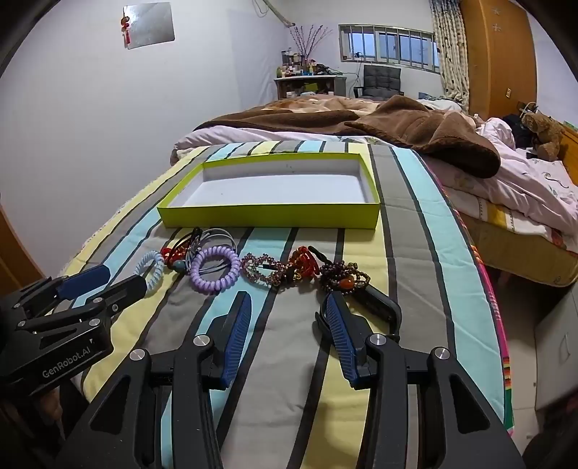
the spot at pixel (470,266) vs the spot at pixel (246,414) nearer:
spot at pixel (246,414)
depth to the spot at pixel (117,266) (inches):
9.1
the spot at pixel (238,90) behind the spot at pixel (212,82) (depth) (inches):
11.5
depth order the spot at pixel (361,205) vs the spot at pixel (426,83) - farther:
spot at pixel (426,83)
